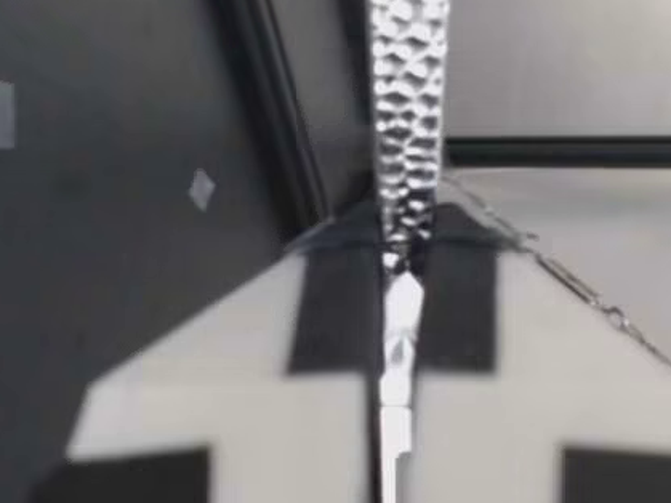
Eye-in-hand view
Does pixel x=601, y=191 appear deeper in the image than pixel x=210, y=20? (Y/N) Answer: Y.
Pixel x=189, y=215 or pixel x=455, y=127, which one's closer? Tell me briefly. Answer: Pixel x=189, y=215, by the look of it.
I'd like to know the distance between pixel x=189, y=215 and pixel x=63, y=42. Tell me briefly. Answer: Around 5.5 in, point to point.
